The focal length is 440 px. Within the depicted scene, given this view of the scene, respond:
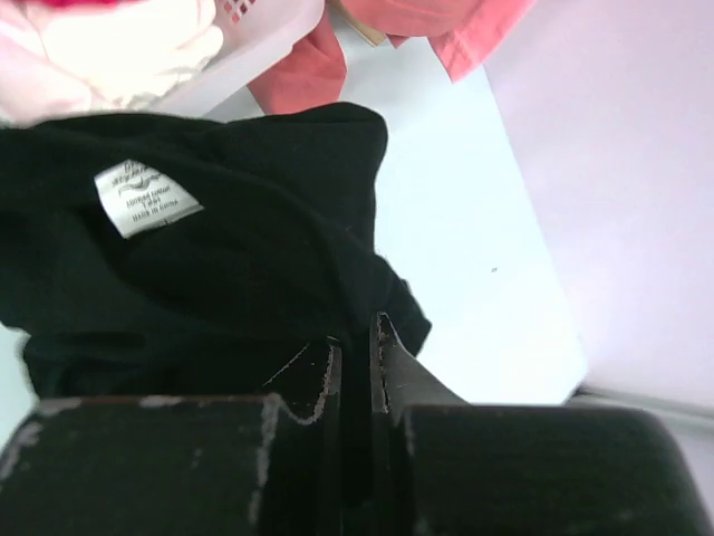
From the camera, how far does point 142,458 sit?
0.03 meters

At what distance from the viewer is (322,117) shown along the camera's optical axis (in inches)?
6.22

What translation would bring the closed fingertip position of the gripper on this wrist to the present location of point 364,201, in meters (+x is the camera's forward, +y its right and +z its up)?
(0.008, 0.002, 0.042)

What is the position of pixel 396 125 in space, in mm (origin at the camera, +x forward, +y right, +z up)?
(511, 41, 170)

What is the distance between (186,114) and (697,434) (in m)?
0.73

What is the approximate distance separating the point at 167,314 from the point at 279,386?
79 mm

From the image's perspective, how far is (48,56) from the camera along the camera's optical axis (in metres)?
0.29

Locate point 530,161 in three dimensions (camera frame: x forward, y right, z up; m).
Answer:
(0.623, 0.242, 0.157)

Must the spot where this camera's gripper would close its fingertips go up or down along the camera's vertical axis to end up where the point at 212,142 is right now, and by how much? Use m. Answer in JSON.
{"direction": "up", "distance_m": 0.058}

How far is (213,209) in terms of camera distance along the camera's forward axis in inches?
5.42

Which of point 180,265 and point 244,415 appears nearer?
point 244,415

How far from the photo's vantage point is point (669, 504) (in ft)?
0.10

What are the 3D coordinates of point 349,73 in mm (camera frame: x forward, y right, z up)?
(477, -14, 217)

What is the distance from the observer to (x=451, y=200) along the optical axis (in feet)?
1.83

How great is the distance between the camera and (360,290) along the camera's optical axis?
0.13 meters

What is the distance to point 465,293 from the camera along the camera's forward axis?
564 mm

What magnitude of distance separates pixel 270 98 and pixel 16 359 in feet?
0.95

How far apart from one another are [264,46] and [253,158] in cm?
22.3

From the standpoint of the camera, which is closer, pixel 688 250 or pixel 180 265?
pixel 180 265

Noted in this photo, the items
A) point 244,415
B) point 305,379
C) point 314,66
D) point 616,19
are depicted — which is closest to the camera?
point 244,415

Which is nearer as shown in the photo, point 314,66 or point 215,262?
point 215,262

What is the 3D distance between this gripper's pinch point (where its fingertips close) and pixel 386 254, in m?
0.35

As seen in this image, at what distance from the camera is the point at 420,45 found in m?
0.54

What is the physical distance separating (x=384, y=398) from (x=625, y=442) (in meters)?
0.05

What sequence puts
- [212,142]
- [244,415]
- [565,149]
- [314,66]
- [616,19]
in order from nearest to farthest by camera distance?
[244,415]
[212,142]
[314,66]
[616,19]
[565,149]

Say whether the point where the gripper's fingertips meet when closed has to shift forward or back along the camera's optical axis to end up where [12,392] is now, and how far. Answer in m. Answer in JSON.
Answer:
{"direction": "forward", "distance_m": 0.154}

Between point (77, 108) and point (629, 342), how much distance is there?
2.343ft
